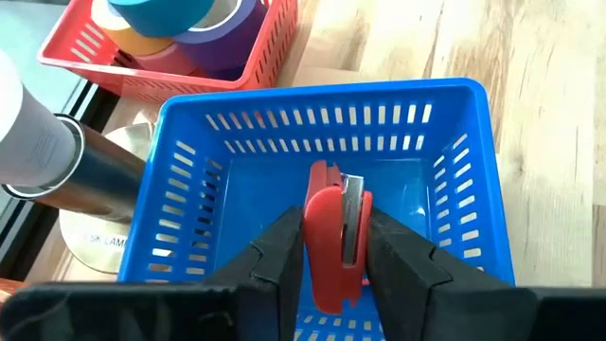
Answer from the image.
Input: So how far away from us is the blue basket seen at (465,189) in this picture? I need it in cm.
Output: Along the camera's viewing axis, the blue basket seen at (465,189) is 13.1 centimeters out.
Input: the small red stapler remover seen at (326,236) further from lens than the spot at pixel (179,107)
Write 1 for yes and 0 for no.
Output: 0
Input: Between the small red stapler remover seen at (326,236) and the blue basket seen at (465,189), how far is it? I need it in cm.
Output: The Euclidean distance from the blue basket seen at (465,189) to the small red stapler remover seen at (326,236) measures 7.4 centimeters.
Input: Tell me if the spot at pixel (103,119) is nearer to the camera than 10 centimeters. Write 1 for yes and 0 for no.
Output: 0
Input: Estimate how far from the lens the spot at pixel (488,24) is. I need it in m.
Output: The spot at pixel (488,24) has a depth from the camera of 0.200 meters.
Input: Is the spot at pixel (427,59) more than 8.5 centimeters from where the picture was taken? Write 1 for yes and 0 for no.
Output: 1
